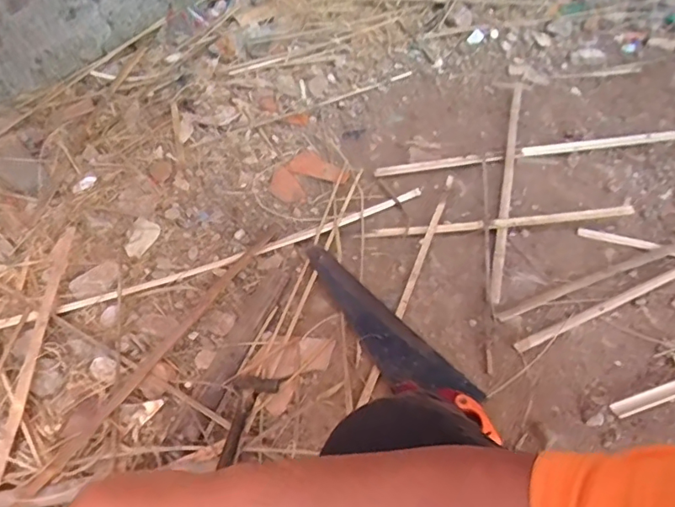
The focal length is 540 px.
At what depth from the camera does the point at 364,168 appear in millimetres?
1267

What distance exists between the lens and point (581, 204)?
3.737 ft

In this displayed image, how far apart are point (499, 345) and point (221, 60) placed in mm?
1137

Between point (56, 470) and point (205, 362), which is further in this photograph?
point (205, 362)

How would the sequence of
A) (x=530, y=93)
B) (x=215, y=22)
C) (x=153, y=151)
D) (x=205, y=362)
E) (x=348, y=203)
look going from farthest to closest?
(x=215, y=22) → (x=530, y=93) → (x=153, y=151) → (x=348, y=203) → (x=205, y=362)

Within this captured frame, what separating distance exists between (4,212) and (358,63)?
3.330 ft

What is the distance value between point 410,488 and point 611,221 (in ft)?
2.96

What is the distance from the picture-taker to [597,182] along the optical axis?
1.18 m

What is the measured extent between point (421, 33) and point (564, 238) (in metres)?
0.97

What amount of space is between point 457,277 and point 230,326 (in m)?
0.45

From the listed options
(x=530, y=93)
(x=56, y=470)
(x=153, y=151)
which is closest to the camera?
(x=56, y=470)

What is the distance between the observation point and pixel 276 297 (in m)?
1.05

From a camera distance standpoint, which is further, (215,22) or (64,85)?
(215,22)

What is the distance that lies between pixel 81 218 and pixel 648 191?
1210 mm

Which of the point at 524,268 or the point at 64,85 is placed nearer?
the point at 524,268

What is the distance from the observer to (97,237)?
1164mm

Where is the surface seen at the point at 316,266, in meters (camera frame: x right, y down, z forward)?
(-0.043, 0.026, 1.083)

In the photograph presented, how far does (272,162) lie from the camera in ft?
4.34

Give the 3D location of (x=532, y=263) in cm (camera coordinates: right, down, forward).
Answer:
(37.4, 1.9, 104.1)

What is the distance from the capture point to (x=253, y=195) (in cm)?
125.8

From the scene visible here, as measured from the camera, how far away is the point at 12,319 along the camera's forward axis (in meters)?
1.02

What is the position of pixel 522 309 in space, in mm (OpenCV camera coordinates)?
(332, 101, 975)

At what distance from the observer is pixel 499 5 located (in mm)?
1874
